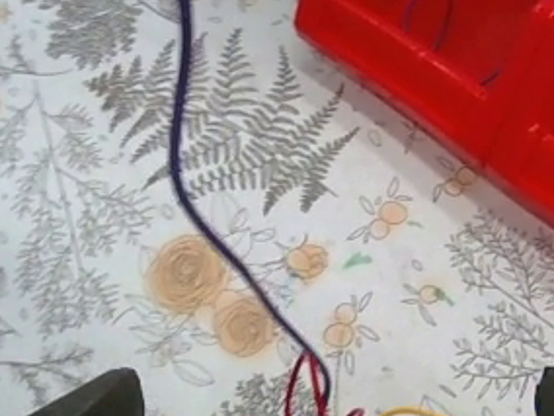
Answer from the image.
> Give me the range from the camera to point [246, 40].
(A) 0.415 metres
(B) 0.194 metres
A
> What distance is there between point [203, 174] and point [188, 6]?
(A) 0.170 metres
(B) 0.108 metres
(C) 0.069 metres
B
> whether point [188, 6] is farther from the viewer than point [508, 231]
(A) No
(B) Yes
B
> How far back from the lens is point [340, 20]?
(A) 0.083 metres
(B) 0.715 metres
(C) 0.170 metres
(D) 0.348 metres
D
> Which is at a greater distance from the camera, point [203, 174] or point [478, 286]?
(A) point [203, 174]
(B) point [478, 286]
A
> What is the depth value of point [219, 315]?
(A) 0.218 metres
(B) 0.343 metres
B
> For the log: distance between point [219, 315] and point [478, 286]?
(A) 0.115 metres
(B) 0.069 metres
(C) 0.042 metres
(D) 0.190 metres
A
